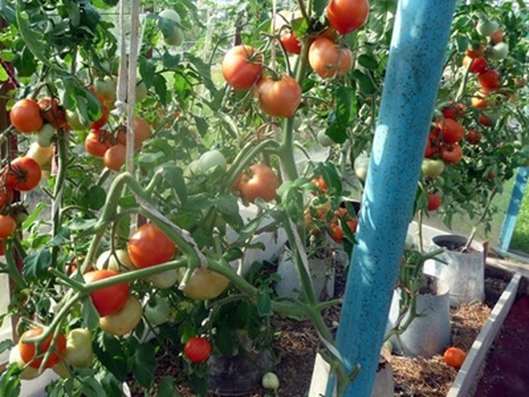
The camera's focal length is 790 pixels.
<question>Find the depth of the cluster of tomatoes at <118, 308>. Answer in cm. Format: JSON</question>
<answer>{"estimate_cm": 104.5}</answer>
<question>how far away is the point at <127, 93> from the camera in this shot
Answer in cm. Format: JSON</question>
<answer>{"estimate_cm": 100.5}</answer>
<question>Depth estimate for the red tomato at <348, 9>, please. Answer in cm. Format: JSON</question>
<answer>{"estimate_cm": 106.0}</answer>
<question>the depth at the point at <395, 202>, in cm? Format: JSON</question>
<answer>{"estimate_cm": 108.4}</answer>
